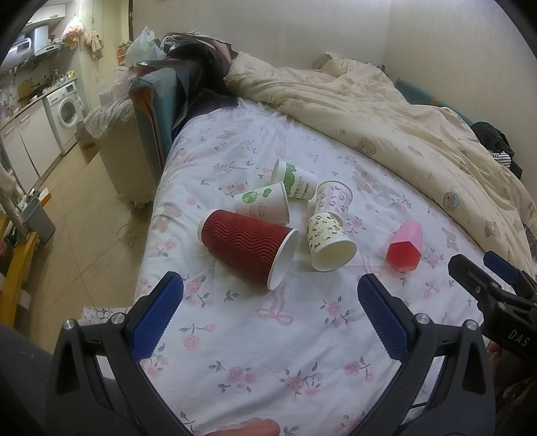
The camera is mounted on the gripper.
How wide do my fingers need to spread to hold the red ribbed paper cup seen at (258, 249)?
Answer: 71 mm
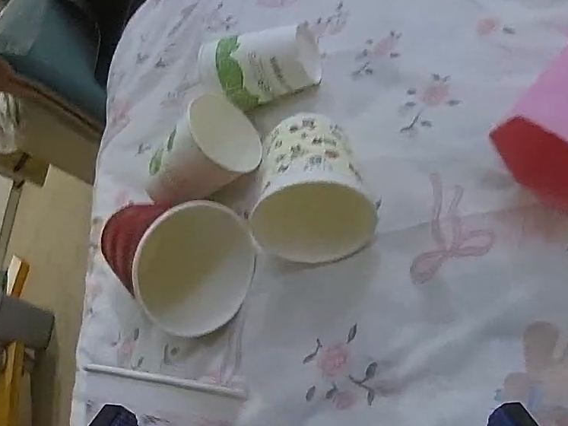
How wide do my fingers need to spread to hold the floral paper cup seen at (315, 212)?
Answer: 63 mm
